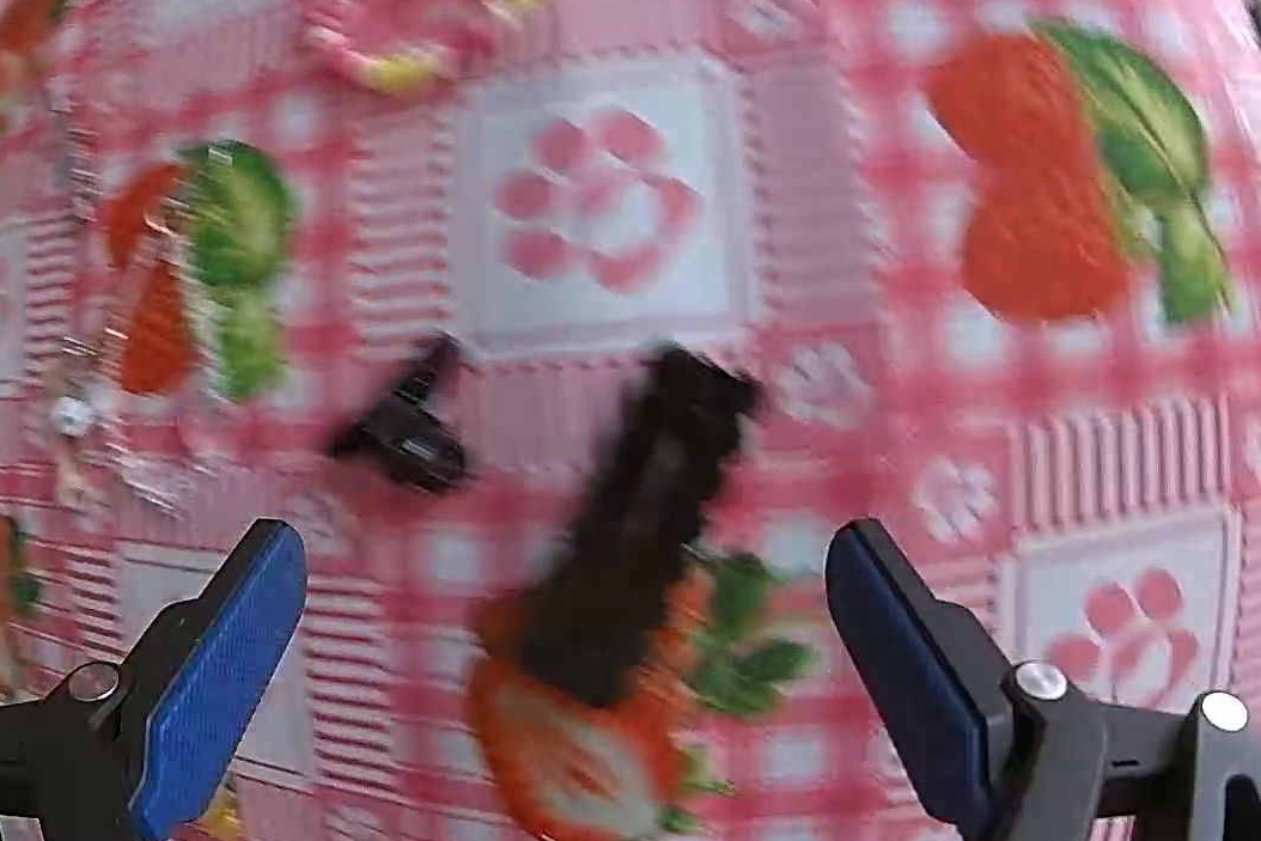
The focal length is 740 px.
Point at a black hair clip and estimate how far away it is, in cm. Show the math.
Position in the image: (418, 453)
Opposite edges: (386, 392), (469, 475)
Span in pixels = √((469 − 386)² + (475 − 392)²) = 117 px
Real span ≈ 2.7 cm
Distance = focal length × real span ÷ span in pixels = 740 × 2.7 ÷ 117 = 17.1 cm
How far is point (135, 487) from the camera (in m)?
0.201
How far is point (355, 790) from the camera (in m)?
0.173
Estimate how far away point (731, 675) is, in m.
0.154
